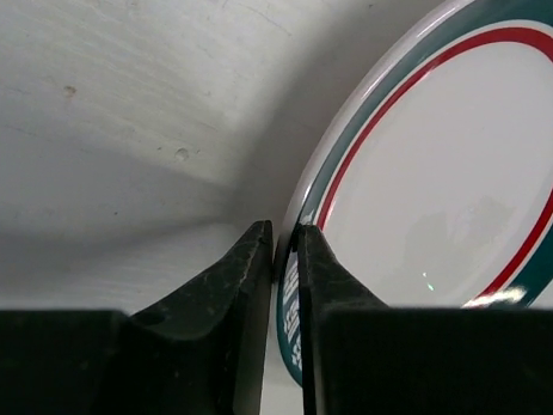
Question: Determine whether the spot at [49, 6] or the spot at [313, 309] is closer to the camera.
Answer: spot at [313, 309]

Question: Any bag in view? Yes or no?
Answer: No.

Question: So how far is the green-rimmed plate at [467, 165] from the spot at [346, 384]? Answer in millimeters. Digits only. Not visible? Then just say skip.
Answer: 182

